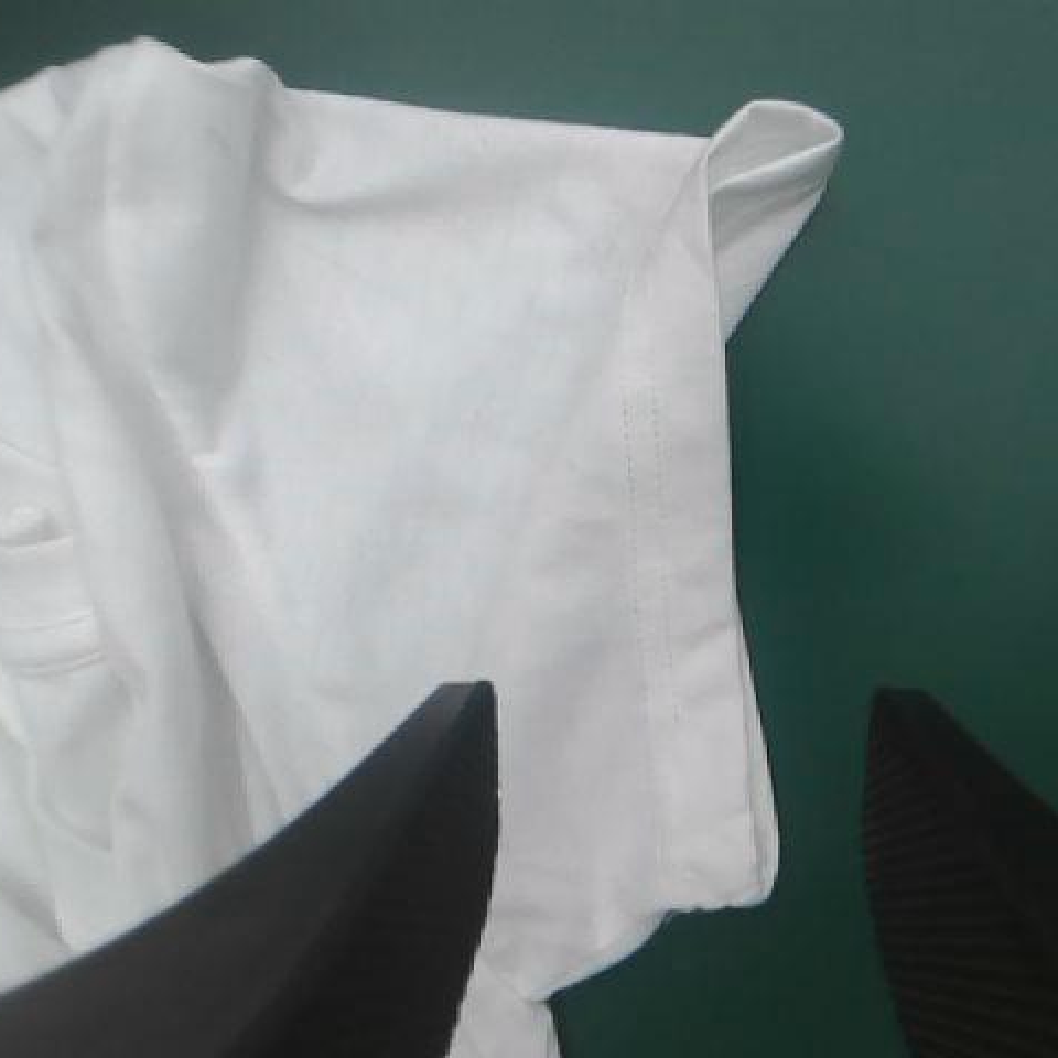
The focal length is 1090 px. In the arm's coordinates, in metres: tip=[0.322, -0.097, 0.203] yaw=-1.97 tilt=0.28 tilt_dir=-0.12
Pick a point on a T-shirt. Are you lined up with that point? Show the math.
T-shirt: pixel (347, 384)
Spot straight below the gripper: (717, 578)
Offset right in the picture ≈ -0.083 m
Offset up in the picture ≈ 0.040 m
Picture right, in the arm's axes = (cos(yaw), sin(yaw)) = (cos(-1.97), sin(-1.97)) = (-0.389, -0.921)
Picture up, in the arm's axes = (-sin(yaw), cos(yaw)) = (0.921, -0.389)
Move = offset right × picture right + offset up × picture up = -0.083 × (-0.389, -0.921) + 0.040 × (0.921, -0.389) = (0.069, 0.061) m
Target = tip + move = (0.322, -0.097) + (0.069, 0.061) = (0.391, -0.036) m
Length of the move = √(0.069² + 0.061²) = 0.092 m
Lined up (within 0.02 m)? 0.092 ≥ 0.02, so no
